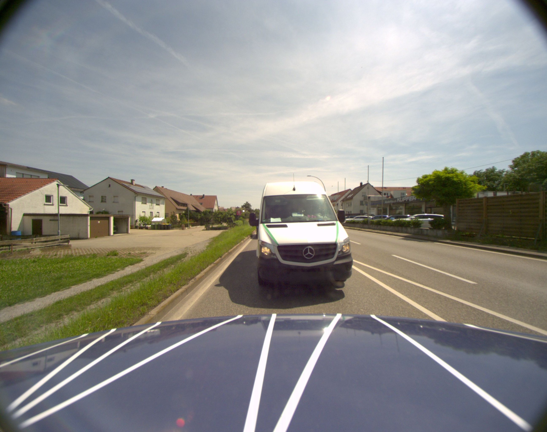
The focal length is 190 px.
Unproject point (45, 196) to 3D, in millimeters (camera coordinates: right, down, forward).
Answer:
(-24785, -2378, 20804)

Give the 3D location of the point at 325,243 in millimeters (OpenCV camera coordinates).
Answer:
(964, 481, 3613)

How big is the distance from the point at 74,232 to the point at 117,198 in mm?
18275

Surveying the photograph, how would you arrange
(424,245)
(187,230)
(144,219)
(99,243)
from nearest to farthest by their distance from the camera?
(424,245) < (99,243) < (187,230) < (144,219)

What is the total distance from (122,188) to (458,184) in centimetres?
4481

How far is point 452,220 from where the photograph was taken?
1196cm

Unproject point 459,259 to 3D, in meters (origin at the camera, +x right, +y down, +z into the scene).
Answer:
(6.55, 1.45, 6.80)

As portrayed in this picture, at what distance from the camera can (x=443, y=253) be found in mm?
7879

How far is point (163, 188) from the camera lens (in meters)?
53.5

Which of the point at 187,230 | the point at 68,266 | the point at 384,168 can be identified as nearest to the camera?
the point at 68,266

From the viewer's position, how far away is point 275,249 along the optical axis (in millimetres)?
3504

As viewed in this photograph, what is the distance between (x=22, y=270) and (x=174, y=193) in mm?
56262

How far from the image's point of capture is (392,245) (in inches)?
401

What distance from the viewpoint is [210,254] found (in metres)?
7.62

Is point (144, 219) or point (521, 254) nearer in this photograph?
point (521, 254)

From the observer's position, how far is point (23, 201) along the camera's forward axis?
1896cm

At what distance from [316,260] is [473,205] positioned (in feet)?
36.0

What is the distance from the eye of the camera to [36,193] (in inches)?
786

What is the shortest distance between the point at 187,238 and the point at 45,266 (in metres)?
12.2

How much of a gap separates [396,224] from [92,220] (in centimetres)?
2939

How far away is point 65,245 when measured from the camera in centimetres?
1242

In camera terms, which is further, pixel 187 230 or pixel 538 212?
pixel 187 230

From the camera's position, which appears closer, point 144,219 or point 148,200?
point 144,219
